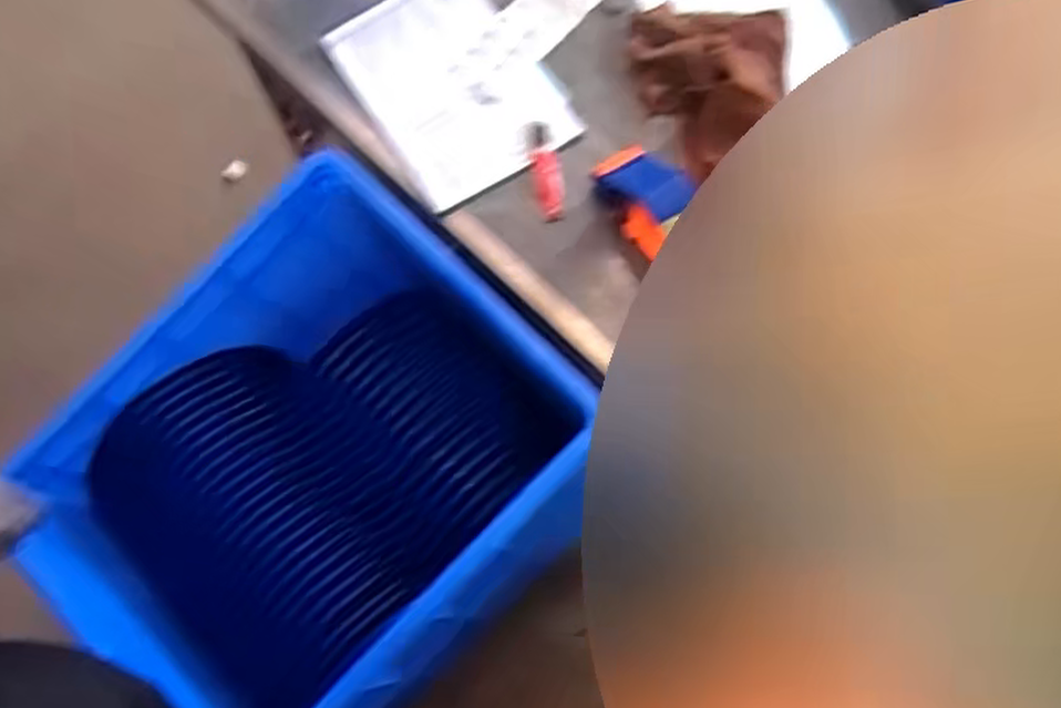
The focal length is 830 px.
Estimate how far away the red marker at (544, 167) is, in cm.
99.9
